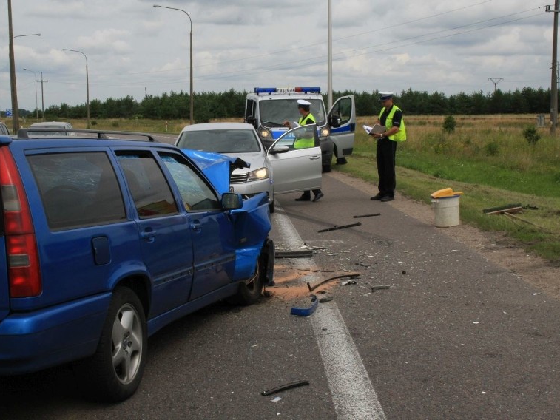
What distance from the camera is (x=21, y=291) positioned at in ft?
12.7

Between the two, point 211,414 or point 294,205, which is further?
point 294,205

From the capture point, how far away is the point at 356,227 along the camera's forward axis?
11.8m

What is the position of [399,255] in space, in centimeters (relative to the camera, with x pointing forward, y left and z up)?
(945, -152, -58)

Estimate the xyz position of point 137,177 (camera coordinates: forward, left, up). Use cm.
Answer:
(523, 101, 23)

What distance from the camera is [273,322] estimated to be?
6410 millimetres

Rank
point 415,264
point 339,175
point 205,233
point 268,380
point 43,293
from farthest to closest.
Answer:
point 339,175, point 415,264, point 205,233, point 268,380, point 43,293

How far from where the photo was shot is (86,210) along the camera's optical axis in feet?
14.5

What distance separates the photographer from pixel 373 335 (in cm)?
594

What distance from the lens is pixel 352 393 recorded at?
466cm

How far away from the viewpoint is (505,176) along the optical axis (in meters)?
23.9

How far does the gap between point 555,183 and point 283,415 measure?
19.7 metres

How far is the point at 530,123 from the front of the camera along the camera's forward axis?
6543 cm

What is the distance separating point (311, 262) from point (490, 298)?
2518 millimetres

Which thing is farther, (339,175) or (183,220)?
(339,175)

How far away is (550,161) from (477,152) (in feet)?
15.1

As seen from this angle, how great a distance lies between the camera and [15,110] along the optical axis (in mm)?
32160

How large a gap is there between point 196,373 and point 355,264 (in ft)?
13.5

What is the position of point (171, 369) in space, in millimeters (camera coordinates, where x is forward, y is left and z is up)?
(5193, 759, -1120)

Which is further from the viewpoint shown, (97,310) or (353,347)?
(353,347)

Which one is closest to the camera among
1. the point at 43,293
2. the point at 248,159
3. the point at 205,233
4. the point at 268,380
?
the point at 43,293

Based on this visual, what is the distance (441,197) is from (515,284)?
3942 mm

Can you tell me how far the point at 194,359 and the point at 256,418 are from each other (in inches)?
49.0
